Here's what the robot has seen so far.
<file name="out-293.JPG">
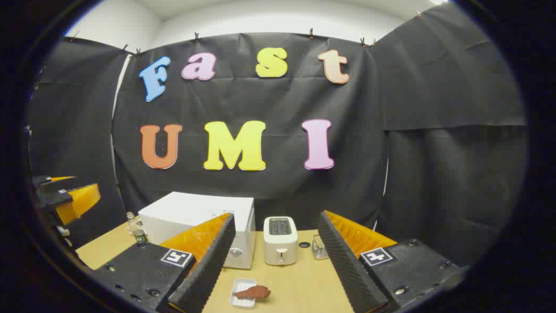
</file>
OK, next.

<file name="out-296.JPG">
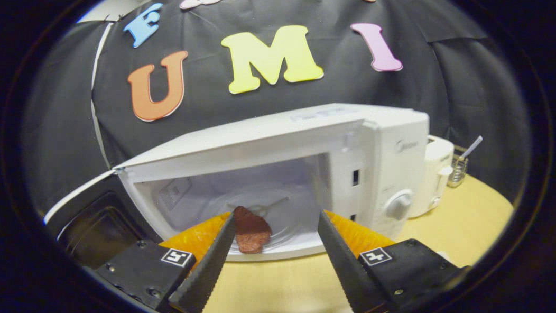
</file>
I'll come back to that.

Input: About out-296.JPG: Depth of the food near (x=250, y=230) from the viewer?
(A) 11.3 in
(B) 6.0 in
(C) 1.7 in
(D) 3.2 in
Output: (A)
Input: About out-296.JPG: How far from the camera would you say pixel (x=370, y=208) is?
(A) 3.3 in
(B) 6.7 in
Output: (B)
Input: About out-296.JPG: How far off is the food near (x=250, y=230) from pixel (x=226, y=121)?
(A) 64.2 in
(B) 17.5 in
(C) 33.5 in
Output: (B)
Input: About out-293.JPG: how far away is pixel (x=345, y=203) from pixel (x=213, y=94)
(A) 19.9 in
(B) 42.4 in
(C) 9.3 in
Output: (B)
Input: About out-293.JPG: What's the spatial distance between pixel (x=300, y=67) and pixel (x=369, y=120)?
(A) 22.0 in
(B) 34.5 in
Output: (A)
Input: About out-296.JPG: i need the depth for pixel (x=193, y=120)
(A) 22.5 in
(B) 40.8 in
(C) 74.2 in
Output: (A)
